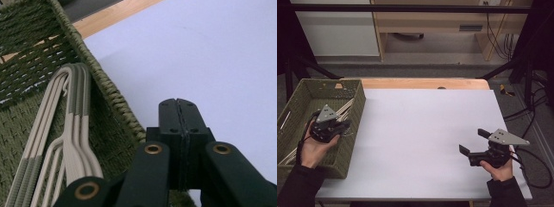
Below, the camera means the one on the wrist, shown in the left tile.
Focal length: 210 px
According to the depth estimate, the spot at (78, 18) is 1.544 m from the camera.
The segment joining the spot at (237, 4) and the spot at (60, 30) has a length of 0.307 m.
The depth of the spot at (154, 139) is 0.089 m.
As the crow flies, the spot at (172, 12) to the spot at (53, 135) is 0.293 m.
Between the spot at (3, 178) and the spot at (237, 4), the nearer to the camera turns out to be the spot at (3, 178).
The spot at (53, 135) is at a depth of 0.265 m.
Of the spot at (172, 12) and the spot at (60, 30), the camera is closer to the spot at (60, 30).
